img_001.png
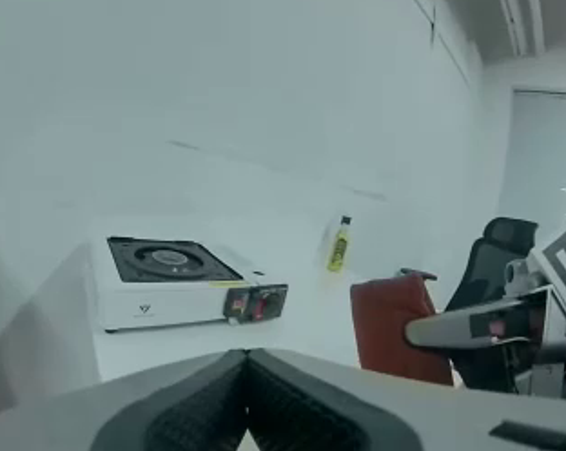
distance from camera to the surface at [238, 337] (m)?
0.435m
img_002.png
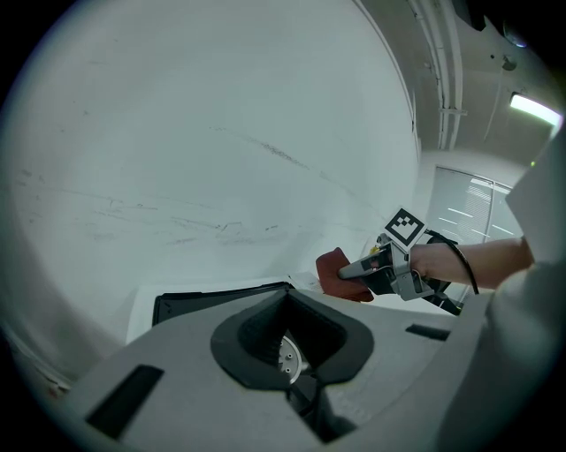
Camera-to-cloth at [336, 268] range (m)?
0.273m
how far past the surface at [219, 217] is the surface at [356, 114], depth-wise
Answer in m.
0.101m
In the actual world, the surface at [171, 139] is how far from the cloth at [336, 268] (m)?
0.356m
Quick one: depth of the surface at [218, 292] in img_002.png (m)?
0.173m
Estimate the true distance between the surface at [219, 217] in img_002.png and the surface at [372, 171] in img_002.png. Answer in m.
0.533m
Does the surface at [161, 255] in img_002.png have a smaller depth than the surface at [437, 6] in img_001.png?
Yes
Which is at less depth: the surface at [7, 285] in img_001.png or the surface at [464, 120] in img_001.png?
The surface at [7, 285] in img_001.png
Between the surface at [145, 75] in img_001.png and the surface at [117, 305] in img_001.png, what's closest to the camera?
The surface at [117, 305] in img_001.png
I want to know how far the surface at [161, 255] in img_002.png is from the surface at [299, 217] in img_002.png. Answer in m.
0.257m
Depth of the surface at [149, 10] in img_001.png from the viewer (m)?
0.466m
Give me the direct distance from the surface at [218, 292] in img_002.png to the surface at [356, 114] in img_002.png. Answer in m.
0.533m
